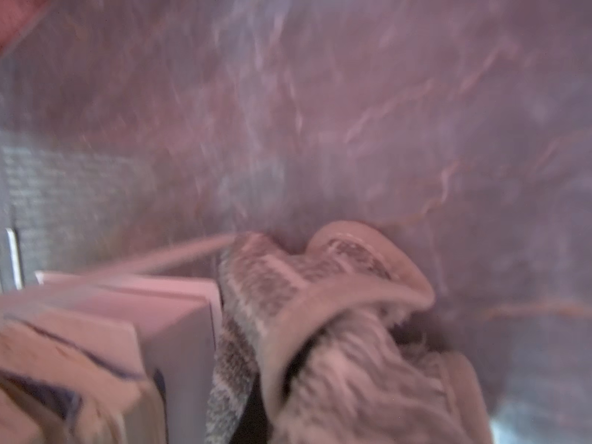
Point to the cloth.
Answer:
[316,308]

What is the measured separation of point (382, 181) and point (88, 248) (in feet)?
0.68

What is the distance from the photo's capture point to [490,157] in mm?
75

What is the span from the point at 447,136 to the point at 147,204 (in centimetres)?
15.0

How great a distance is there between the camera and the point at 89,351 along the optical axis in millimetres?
93

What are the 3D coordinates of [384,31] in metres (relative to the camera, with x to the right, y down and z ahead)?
(0.029, -0.059, 0.083)

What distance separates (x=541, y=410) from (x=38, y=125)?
1.086 ft

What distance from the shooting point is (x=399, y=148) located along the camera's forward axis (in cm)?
8.5

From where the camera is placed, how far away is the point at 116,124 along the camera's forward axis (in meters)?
0.15

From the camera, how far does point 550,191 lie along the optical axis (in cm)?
7.1

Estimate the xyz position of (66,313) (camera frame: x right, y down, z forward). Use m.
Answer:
(-0.099, 0.037, 0.102)

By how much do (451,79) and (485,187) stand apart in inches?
1.25

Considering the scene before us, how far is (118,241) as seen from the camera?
0.16 m

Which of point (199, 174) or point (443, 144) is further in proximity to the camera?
point (199, 174)

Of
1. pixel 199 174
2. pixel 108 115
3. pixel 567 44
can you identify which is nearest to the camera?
pixel 567 44

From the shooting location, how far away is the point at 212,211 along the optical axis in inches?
4.79

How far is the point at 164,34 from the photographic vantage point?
0.12 m

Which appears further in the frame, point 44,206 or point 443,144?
point 44,206
